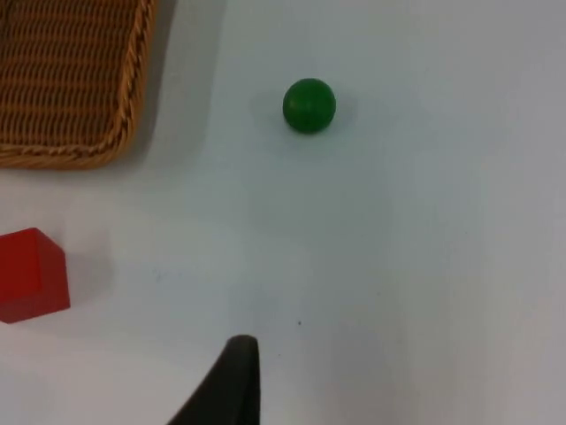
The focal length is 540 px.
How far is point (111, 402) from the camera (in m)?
0.381
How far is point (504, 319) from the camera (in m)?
0.397
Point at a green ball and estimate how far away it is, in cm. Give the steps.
Location: (309, 102)
Endpoints: (309, 79), (309, 133)
Size in pixels = 133 - 79 = 54 px
Actual size ≈ 4.3 cm
Depth = focal length · actual size / size in pixels = 540 · 4.3 / 54 = 43.0 cm
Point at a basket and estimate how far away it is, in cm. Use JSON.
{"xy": [73, 55], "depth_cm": 48.5}
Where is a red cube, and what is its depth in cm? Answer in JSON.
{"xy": [34, 288], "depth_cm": 36.2}
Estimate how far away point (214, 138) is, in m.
0.465
